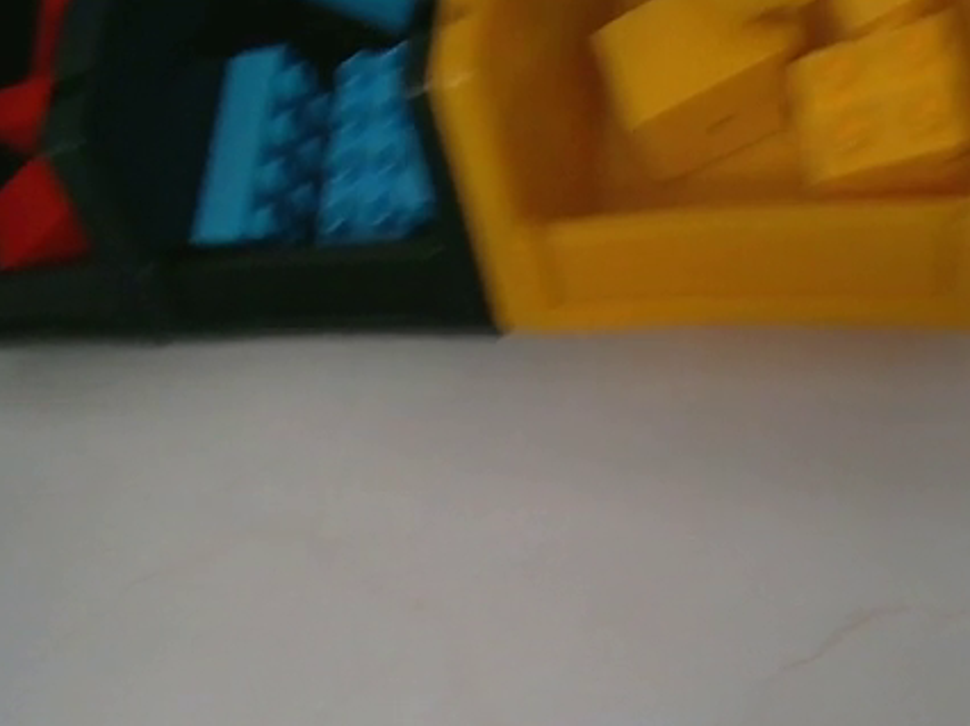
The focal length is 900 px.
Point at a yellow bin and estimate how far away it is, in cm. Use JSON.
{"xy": [593, 244], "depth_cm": 21.1}
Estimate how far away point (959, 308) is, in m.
0.190
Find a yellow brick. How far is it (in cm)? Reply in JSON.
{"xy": [693, 78], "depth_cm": 22.0}
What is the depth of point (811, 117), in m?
0.199
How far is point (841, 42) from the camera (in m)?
0.214
